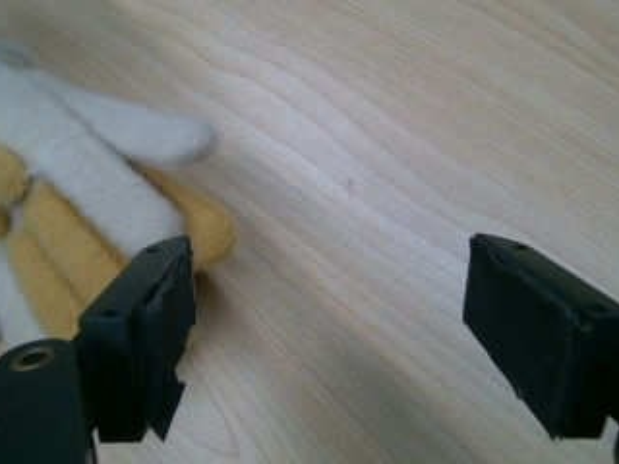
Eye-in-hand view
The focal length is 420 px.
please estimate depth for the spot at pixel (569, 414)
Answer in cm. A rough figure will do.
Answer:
7
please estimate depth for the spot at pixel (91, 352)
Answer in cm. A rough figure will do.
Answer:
6
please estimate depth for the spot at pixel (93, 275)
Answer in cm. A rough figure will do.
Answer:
13
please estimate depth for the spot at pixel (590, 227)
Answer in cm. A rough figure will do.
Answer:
16
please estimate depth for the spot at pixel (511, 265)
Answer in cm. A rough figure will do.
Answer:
9
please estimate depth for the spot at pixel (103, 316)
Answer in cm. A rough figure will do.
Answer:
6
